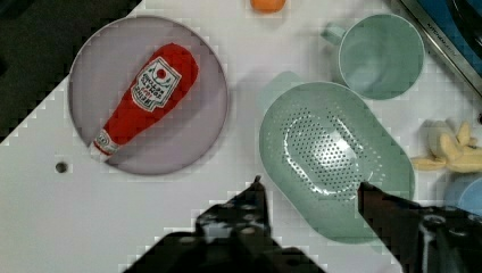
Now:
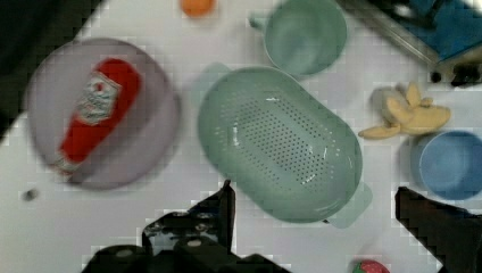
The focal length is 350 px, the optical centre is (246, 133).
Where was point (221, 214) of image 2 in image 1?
on the gripper
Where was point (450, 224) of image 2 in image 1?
on the gripper
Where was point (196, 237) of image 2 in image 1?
on the gripper
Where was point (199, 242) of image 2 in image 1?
on the gripper
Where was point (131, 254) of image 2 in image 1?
on the gripper
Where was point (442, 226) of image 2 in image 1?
on the gripper
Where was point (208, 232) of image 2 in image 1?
on the gripper
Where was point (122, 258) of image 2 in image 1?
on the gripper
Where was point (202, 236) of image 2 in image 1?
on the gripper
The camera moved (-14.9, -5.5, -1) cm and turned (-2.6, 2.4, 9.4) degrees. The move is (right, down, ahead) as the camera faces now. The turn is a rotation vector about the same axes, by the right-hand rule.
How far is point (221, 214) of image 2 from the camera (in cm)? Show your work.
Match in image 1: it moves with the camera, so can't triangulate
Depth by eye ≈ 12.3 cm
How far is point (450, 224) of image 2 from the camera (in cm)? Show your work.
Match in image 1: it moves with the camera, so can't triangulate
Depth by eye ≈ 12.9 cm
